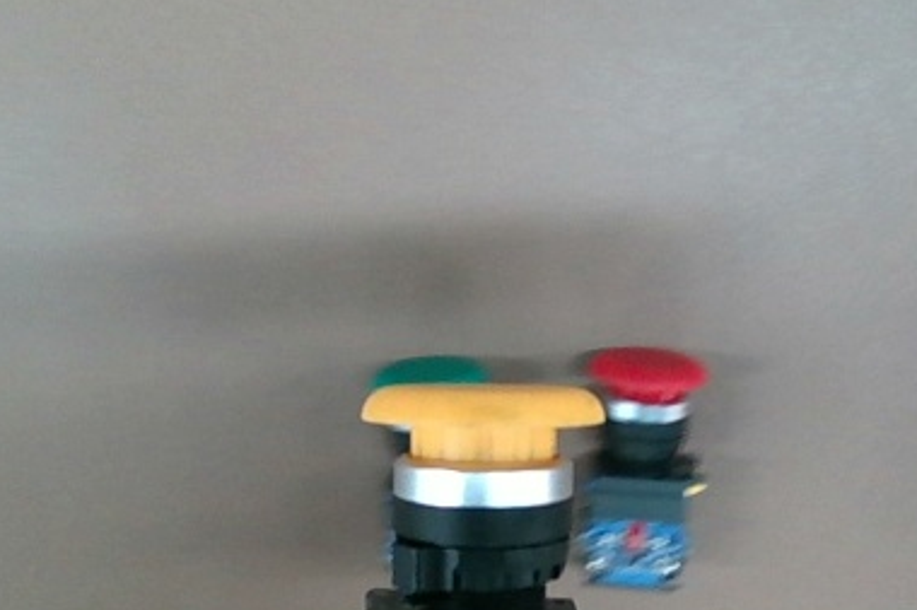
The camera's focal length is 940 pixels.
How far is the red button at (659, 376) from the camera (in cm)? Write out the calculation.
Actual size ≈ 3.7 cm
Opposite edges: (592, 376), (705, 376)
Size in the image = 705 − 592 = 113 px
Depth = focal length × actual size / size in the image = 940 × 3.7 / 113 = 30.8 cm
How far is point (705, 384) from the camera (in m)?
0.33
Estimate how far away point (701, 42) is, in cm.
29.9
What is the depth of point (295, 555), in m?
0.35
